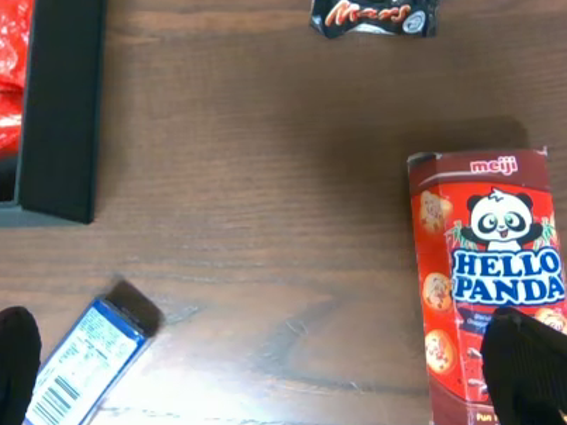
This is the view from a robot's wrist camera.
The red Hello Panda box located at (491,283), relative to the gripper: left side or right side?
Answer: Right
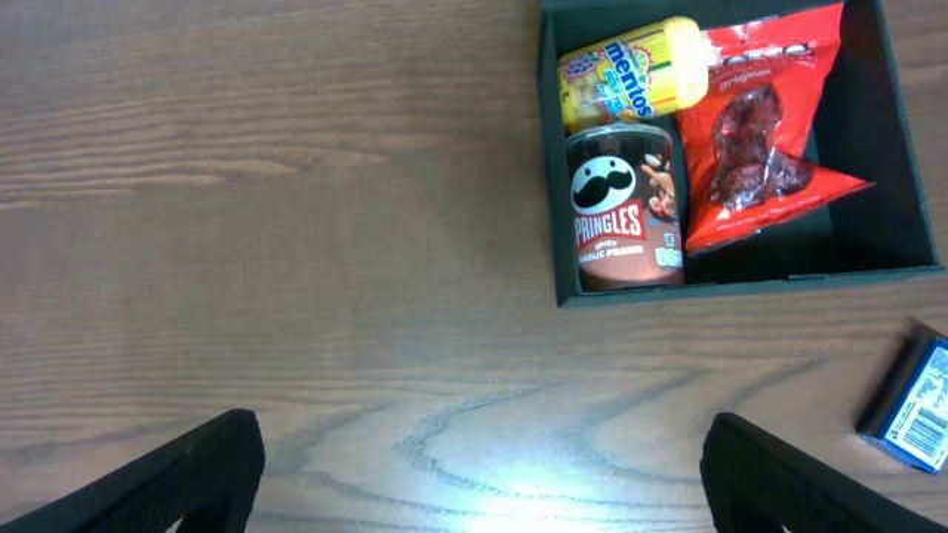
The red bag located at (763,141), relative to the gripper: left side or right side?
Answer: Right
